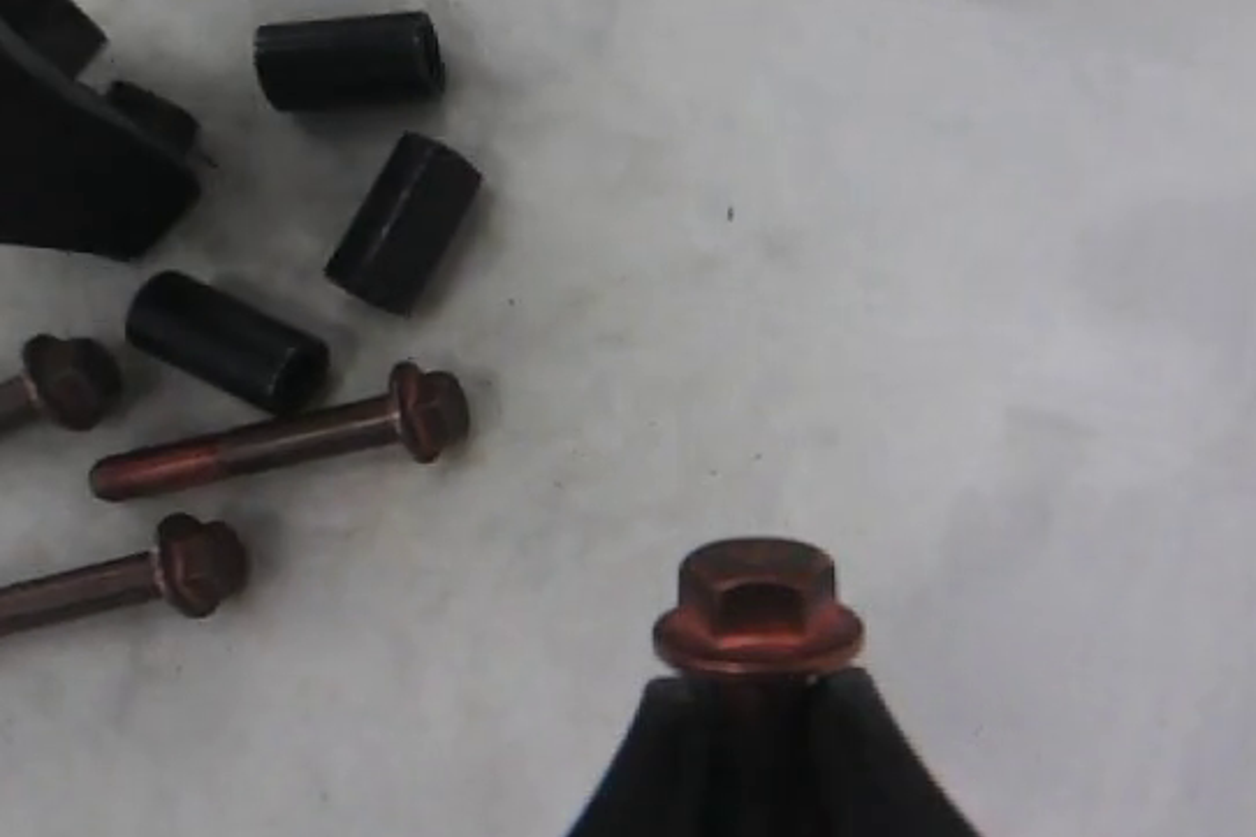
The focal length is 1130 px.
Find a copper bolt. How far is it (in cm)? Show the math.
Location: (70, 383)
Endpoints: (61, 339), (61, 425)
Size in the image = 425 − 339 = 86 px
Physical size ≈ 1.6 cm
Depth = focal length × physical size / size in the image = 1130 × 1.6 / 86 = 21.0 cm
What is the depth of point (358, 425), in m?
0.216
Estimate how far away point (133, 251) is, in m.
0.229
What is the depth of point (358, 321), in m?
0.231
